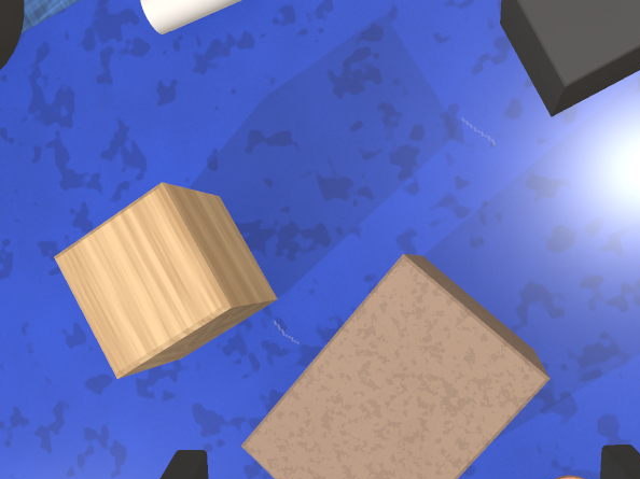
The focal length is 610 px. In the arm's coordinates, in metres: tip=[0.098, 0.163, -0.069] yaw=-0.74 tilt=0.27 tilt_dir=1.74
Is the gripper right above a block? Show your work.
Block: at (588, 42)
Spot straight below the gripper: (415, 442)
Error right in the image ≈ 0.042 m
Error up in the image ≈ 0.095 m
Image right, in the arm's axes = (cos(yaw), sin(yaw)) = (cos(-0.74), sin(-0.74)) = (0.738, -0.674)
Image up, in the arm's axes = (-sin(yaw), cos(yaw)) = (0.674, 0.738)
Move = error right * image right + error up * image up = 0.042 * (0.738, -0.674) + 0.095 * (0.674, 0.738) = (0.095, 0.042) m
Target = tip + move = (0.098, 0.163) + (0.095, 0.042) = (0.193, 0.205) m
Length of the move = sqrt(0.095^2 + 0.042^2) = 0.104 m
Lined up (within 0.02 m)? 0.104 >= 0.02, so no
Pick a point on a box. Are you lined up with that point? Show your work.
Box: at (398, 399)
Spot straight below the gripper: (415, 442)
Error right in the image ≈ -0.005 m
Error up in the image ≈ 0.009 m
Image right, in the arm's axes = (cos(yaw), sin(yaw)) = (cos(-0.74), sin(-0.74)) = (0.738, -0.674)
Image up, in the arm's axes = (-sin(yaw), cos(yaw)) = (0.674, 0.738)
Move = error right * image right + error up * image up = -0.005 * (0.738, -0.674) + 0.009 * (0.674, 0.738) = (0.002, 0.010) m
Target = tip + move = (0.098, 0.163) + (0.002, 0.010) = (0.100, 0.173) m
Length of the move = sqrt(0.002^2 + 0.010^2) = 0.010 m
Lined up (within 0.02 m)? 0.010 < 0.02, so yes
